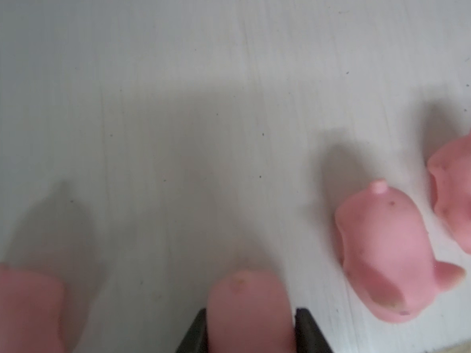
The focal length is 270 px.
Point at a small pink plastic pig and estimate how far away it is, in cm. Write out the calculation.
Location: (396, 274)
Edge pixels: (349, 281), (424, 225)
Size in the image = √((424 - 349)² + (281 - 225)²) = 94 px
Physical size ≈ 3.3 cm
Depth = focal length · physical size / size in the image = 270 · 3.3 / 94 = 9.5 cm
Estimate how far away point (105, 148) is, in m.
0.106
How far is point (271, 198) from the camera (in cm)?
11.1
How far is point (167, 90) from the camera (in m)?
0.113
